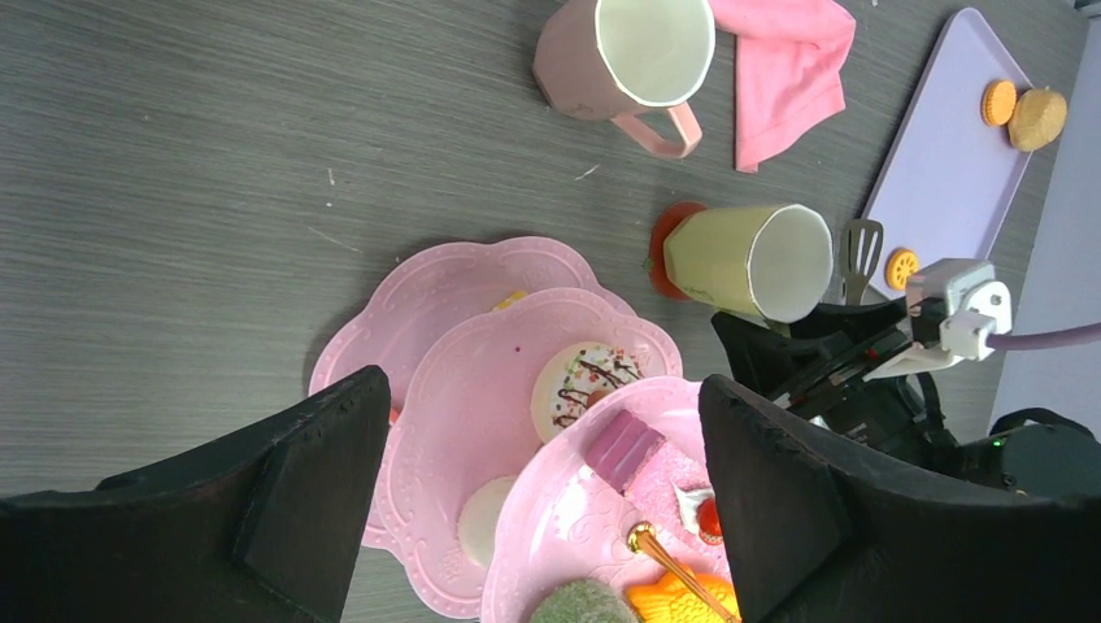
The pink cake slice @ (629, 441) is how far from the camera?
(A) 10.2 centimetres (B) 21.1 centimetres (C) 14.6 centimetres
B
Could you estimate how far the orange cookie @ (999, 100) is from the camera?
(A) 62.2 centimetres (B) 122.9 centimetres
A
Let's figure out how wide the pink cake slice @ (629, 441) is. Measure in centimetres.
2.0 centimetres.
